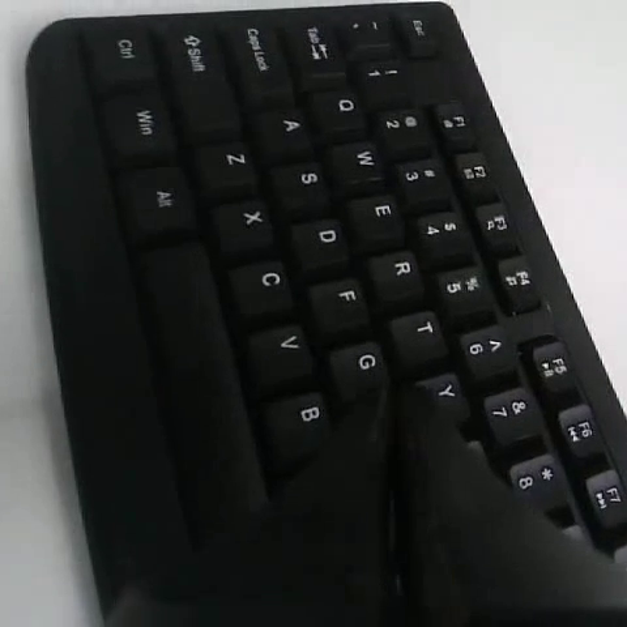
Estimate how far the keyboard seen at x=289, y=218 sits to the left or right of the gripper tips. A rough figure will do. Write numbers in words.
Left: three centimetres
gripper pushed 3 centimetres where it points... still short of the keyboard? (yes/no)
Yes
